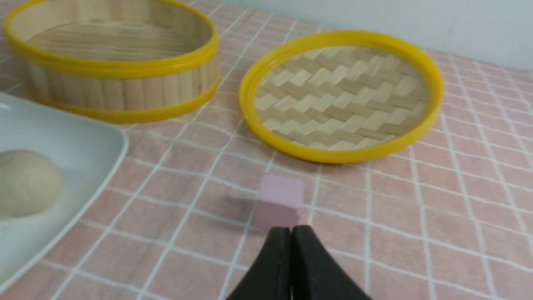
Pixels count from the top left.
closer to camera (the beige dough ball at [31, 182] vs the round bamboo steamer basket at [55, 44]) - the beige dough ball
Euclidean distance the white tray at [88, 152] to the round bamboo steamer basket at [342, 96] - 279 mm
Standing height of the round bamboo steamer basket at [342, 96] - 76 mm
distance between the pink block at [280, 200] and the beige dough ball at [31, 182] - 173 mm
